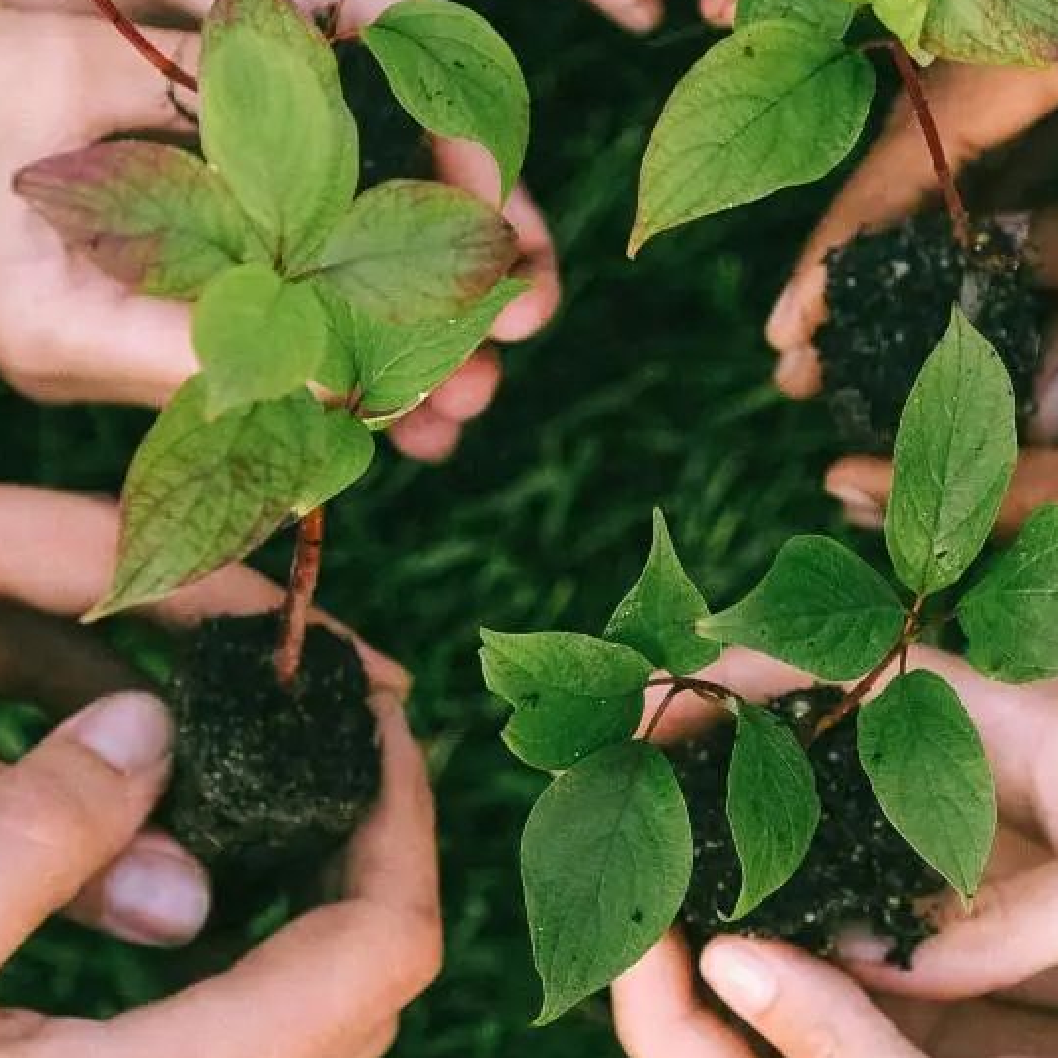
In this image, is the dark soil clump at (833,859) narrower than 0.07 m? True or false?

True

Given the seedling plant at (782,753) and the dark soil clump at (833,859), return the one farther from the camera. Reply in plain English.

Given the seedling plant at (782,753) and the dark soil clump at (833,859), the farther one from the lens is the dark soil clump.

